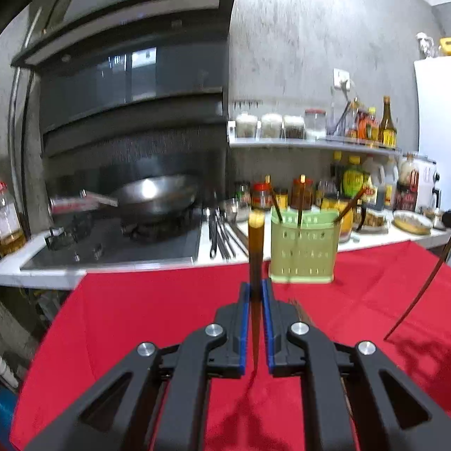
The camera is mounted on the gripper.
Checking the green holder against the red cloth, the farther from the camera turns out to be the green holder.
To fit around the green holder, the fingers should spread 132 mm.
